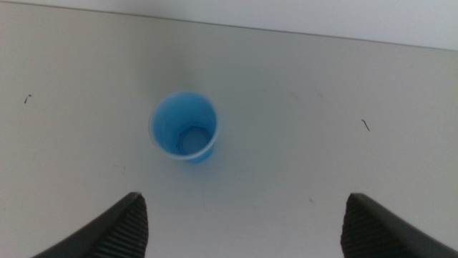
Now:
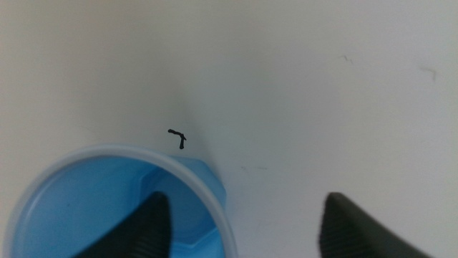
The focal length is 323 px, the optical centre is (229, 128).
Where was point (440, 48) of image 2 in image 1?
[304, 95]
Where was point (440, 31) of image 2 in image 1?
[304, 90]
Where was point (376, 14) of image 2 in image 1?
[280, 82]
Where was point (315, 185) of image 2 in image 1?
[256, 145]
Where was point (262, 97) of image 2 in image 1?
[235, 110]
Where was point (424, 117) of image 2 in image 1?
[298, 120]
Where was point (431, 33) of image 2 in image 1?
[300, 90]
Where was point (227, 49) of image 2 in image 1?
[222, 91]
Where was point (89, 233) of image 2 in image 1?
[167, 143]
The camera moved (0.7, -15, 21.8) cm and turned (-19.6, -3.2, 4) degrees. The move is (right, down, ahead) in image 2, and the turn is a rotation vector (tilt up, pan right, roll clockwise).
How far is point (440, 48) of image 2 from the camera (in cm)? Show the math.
Match in image 1: (304, 95)
Lens distortion: small
With the camera's turn undone = (304, 95) rotated by (19.6, 3.2, -4) degrees = (325, -34)
Disparity in x = 325 - 440 = -115 px
Pixels from centre = 325 - 229 = 96 px
Depth = (focal length · move right - pixels from centre · move ahead) / disparity = (323 · 0.7 - 96 · 21.8) / (-115) = (226.1 - 2092.8) / (-115) = -1866.7 / (-115) = 16.2 cm
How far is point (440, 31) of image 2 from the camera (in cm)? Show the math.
Match in image 1: (304, 90)
Lens distortion: small
With the camera's turn undone = (304, 90) rotated by (19.6, 3.2, -4) degrees = (326, -40)
Disparity in x = 326 - 440 = -114 px
Pixels from centre = 326 - 229 = 97 px
Depth = (focal length · move right - pixels from centre · move ahead) / disparity = (323 · 0.7 - 97 · 21.8) / (-114) = (226.1 - 2114.6) / (-114) = -1888.5 / (-114) = 16.6 cm
